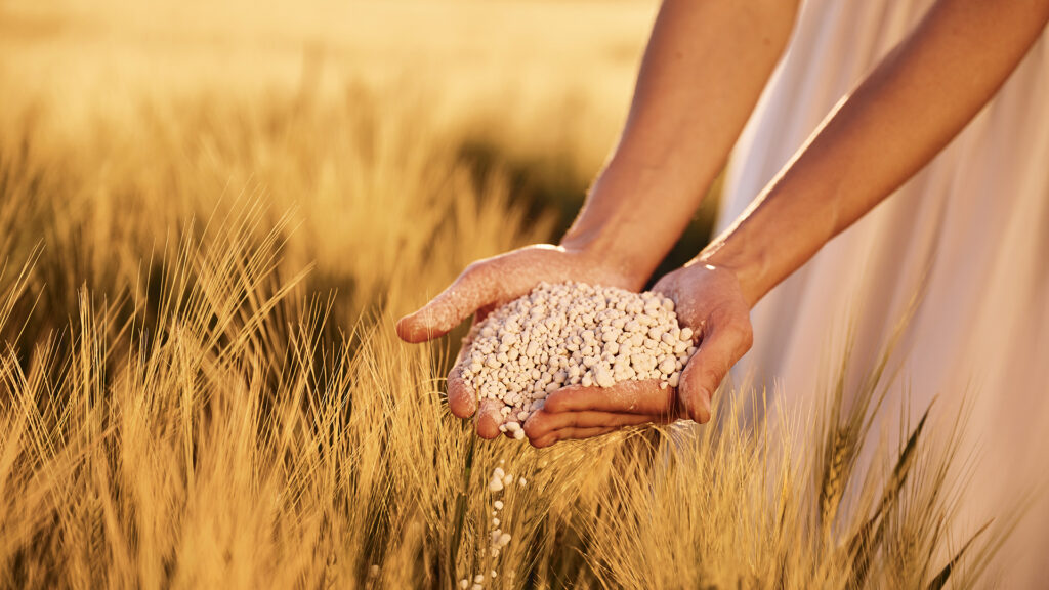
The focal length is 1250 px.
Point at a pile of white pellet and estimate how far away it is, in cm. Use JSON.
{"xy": [573, 344], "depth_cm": 80.1}
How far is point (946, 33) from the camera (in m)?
0.811
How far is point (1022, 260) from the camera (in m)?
0.935
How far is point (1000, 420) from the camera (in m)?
0.924
